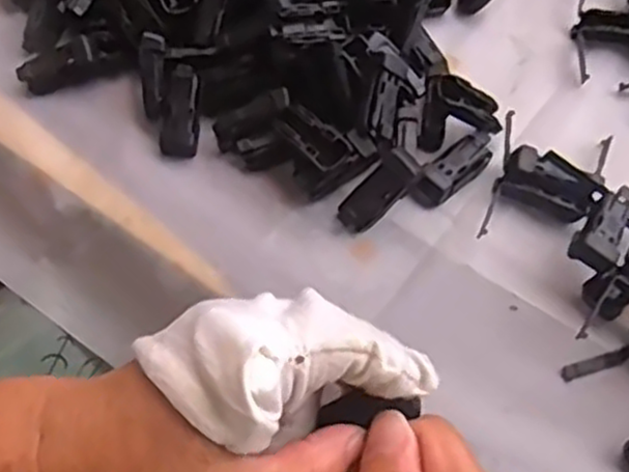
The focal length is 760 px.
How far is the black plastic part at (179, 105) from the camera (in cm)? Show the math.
Endpoints: (185, 64), (176, 159)
Real size ≈ 5.4 cm
Apparent size = sqrt((185 - 176)^2 + (159 - 64)^2) = 95 px
Distance = focal length * real size / apparent size = 760 * 5.4 / 95 = 43.2 cm
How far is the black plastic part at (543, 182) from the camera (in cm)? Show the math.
Endpoints: (491, 189), (607, 189)
Real size ≈ 6.2 cm
Apparent size = 607 - 491 = 116 px
Distance = focal length * real size / apparent size = 760 * 6.2 / 116 = 40.6 cm
